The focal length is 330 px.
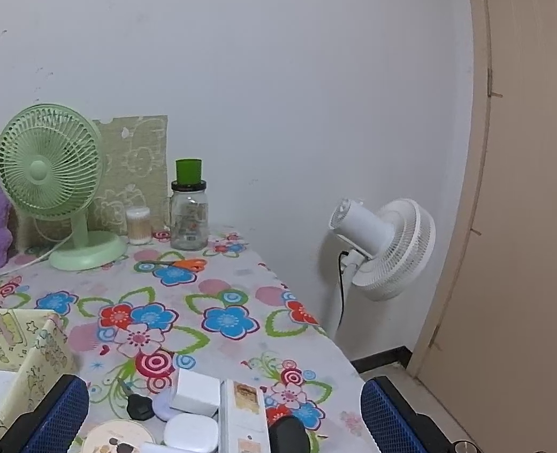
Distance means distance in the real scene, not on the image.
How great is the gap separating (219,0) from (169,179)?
18.38 inches

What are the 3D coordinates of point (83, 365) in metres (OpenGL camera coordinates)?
(-0.232, -0.162, -0.319)

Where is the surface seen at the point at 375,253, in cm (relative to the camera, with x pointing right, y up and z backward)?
(25.3, -6.1, -82.9)

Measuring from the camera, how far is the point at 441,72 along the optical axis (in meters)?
0.958

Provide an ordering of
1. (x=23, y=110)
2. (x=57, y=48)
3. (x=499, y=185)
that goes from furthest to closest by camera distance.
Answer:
(x=499, y=185) > (x=57, y=48) > (x=23, y=110)

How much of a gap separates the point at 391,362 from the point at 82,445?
1.472 meters

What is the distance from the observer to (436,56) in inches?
36.64

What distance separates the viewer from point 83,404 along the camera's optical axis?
0.277ft

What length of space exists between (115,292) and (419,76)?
1053mm

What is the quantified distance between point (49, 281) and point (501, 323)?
1341 millimetres

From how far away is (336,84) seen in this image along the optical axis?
83.7 centimetres

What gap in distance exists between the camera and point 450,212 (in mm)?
1175

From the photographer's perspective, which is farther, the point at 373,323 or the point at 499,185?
the point at 373,323

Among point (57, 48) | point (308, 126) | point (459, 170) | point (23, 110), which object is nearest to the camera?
point (23, 110)

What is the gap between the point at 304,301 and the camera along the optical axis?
103.9cm

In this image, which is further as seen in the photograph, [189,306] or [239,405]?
[189,306]

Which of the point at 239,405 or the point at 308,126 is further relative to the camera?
the point at 308,126

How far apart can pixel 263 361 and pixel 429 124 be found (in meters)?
0.977

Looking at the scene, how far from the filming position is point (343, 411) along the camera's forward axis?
312mm

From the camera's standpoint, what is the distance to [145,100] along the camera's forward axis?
666mm

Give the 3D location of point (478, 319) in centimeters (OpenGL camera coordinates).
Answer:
(78.0, -31.0, -106.1)

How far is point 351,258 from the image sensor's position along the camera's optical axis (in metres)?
0.846

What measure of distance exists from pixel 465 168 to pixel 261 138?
32.41 inches
